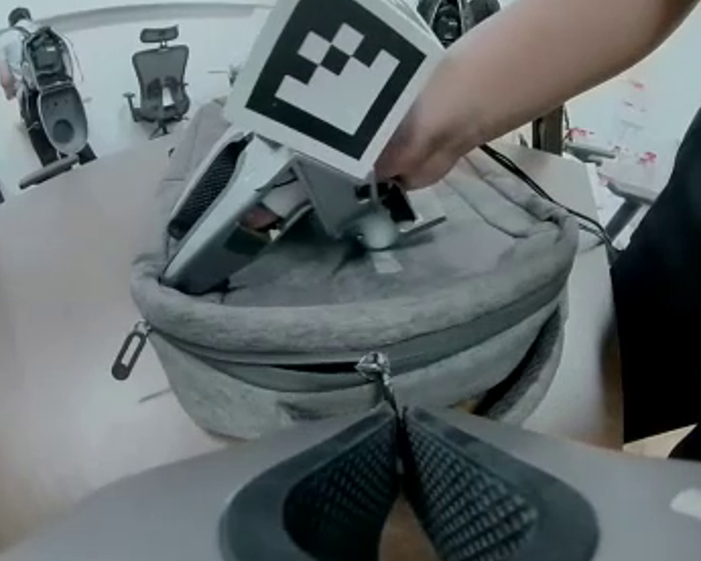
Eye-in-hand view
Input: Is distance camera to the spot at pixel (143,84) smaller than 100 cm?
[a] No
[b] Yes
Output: [a]
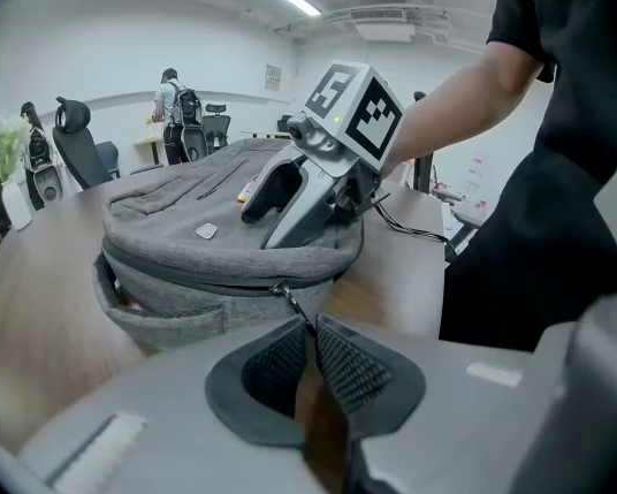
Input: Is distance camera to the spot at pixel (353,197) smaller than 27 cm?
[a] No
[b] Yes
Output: [b]
